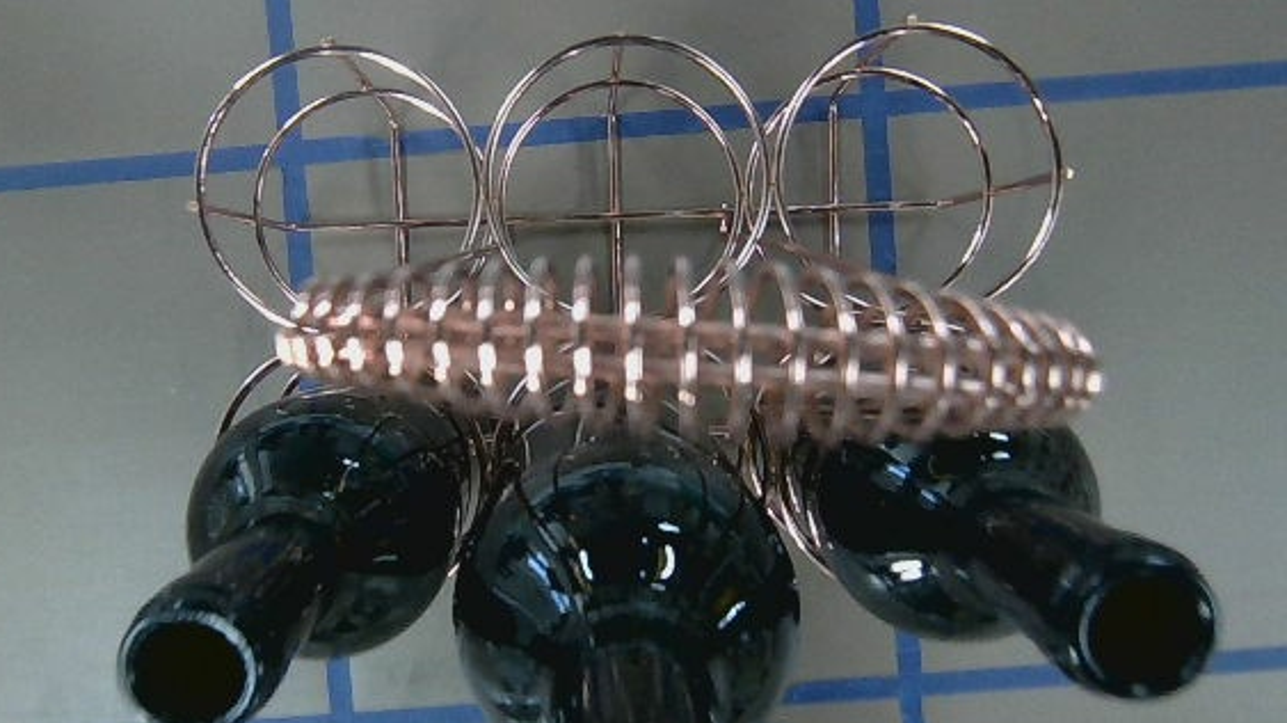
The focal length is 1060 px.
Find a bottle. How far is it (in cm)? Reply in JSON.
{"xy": [330, 513], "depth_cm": 24.2}
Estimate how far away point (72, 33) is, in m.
0.430
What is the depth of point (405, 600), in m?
0.271
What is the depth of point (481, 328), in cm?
22.5
